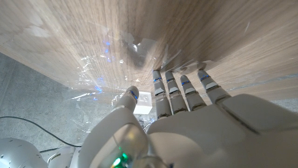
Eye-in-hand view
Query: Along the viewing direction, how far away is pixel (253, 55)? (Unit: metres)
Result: 0.122 metres or so.
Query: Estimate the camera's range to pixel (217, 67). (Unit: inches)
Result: Around 6.0 inches.
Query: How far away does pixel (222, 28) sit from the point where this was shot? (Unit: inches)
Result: It's roughly 3.6 inches from the lens.
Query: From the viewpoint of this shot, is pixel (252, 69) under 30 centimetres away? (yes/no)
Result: yes
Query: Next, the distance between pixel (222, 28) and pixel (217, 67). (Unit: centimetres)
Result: They're about 7.4 centimetres apart.
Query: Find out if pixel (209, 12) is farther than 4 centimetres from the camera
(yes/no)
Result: yes
